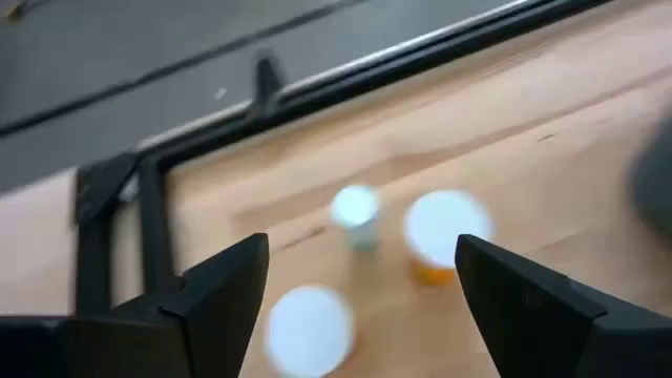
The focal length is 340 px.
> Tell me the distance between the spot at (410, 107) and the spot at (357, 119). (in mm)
49 millimetres
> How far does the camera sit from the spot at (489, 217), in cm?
25.6 centimetres
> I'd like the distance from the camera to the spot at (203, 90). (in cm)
166.0 centimetres
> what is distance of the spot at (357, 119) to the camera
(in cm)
31.7 centimetres
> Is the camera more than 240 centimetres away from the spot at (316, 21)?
No
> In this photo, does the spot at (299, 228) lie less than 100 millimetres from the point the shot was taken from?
No
